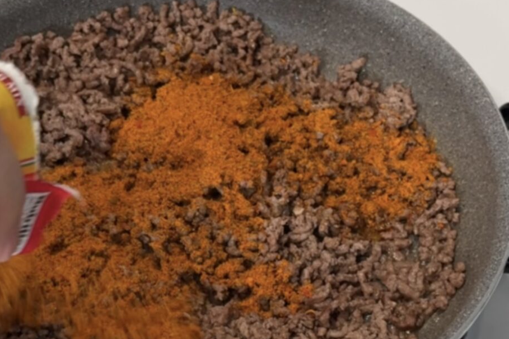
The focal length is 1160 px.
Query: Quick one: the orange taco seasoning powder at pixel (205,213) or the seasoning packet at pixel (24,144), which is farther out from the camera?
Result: the orange taco seasoning powder
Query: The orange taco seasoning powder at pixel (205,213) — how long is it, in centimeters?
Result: 23.4 centimeters
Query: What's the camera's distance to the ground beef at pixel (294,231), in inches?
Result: 22.9 inches
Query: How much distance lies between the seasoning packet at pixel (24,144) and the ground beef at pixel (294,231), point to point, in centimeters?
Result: 16.9 centimeters
